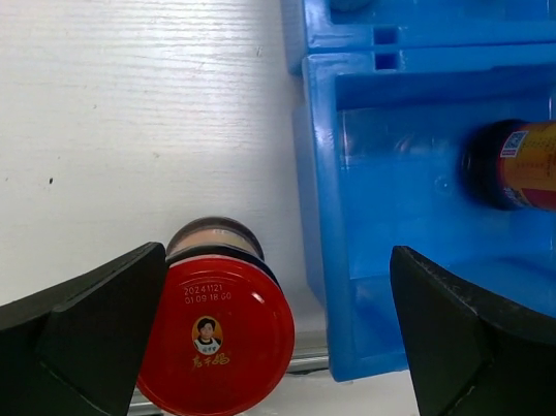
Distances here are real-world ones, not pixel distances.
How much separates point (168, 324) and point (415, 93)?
7.45 inches

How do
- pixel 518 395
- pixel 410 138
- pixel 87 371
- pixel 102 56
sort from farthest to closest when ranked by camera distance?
pixel 410 138 → pixel 102 56 → pixel 87 371 → pixel 518 395

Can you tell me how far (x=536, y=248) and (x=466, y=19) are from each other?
18.9cm

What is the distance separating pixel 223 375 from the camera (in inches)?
6.21

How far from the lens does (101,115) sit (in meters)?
0.267

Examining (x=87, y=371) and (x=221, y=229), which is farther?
(x=221, y=229)

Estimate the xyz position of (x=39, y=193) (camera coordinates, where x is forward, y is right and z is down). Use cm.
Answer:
(26.7, -15.5, -0.9)

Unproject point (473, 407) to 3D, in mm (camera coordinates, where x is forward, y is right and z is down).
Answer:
(79, 39, 40)

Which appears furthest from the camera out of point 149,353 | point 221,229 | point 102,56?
point 102,56

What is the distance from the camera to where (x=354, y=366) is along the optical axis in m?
0.192

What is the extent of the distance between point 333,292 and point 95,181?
0.584 ft

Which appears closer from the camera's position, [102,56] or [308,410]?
[102,56]

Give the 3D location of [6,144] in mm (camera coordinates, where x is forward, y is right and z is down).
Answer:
(260, -172, -41)

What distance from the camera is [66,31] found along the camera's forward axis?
258 mm

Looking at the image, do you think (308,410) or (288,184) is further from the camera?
(308,410)

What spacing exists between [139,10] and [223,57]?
0.060 metres

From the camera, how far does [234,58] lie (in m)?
0.274

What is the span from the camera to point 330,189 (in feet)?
0.592

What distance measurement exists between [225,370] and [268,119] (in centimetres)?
17.7

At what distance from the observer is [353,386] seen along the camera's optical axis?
312mm

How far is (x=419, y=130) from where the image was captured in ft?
0.970

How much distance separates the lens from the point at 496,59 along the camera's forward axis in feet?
0.604

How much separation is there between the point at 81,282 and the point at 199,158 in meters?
0.182
